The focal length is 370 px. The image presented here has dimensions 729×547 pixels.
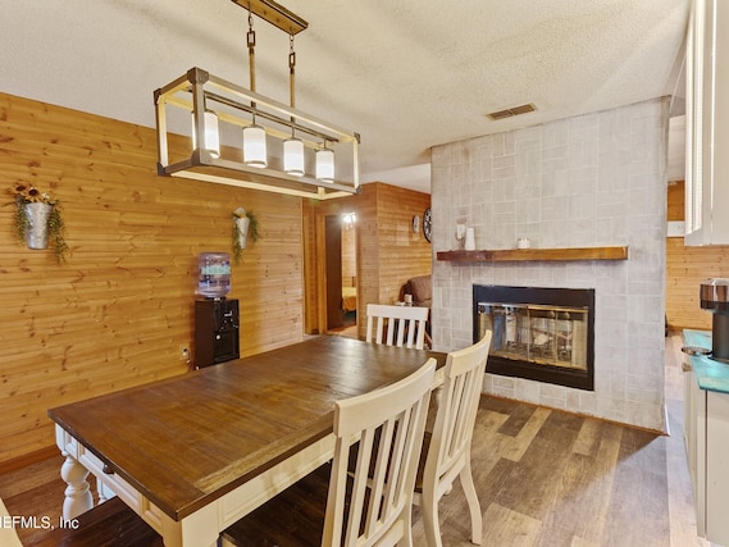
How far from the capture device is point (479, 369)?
1.58m

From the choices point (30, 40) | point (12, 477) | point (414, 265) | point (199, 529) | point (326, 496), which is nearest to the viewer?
point (199, 529)

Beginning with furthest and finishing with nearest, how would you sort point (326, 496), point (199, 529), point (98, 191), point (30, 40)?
point (98, 191), point (30, 40), point (326, 496), point (199, 529)

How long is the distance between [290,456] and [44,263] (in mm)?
2574

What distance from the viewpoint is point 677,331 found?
6569mm

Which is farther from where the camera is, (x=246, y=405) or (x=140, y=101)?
(x=140, y=101)

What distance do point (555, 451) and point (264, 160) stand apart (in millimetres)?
2654

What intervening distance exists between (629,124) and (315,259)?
4.57 m

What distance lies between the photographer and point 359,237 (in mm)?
5966

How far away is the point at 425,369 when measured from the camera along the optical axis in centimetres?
115

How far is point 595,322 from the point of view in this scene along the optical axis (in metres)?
3.12

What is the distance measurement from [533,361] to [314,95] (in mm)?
2908

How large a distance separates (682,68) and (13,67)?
13.0 feet

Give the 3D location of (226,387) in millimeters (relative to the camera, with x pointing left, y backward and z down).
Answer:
(623, -1653, 512)

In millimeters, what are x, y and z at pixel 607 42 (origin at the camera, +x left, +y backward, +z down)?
(-1311, -2071, -1247)

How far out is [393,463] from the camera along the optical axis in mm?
1176

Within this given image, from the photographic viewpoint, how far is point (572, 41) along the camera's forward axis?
6.73ft

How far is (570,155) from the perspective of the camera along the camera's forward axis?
3.19 metres

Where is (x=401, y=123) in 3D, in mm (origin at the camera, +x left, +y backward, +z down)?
(-311, -3198, -1277)

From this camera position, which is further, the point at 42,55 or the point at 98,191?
the point at 98,191

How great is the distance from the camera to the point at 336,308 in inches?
269

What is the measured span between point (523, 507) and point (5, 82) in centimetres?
396

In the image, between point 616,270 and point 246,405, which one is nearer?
point 246,405
